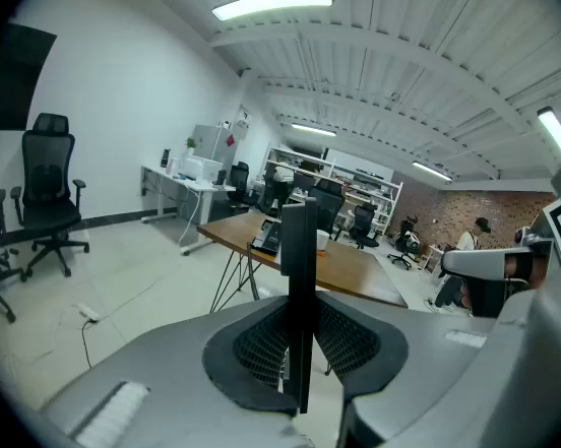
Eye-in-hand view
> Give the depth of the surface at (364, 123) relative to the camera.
259 centimeters
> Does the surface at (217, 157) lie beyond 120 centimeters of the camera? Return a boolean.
True
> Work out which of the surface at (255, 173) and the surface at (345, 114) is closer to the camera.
The surface at (345, 114)
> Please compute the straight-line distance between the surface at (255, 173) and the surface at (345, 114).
253 centimeters
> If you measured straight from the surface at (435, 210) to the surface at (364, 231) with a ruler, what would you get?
282 centimeters
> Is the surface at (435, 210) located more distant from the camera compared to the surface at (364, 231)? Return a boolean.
True
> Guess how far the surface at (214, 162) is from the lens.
150 centimeters
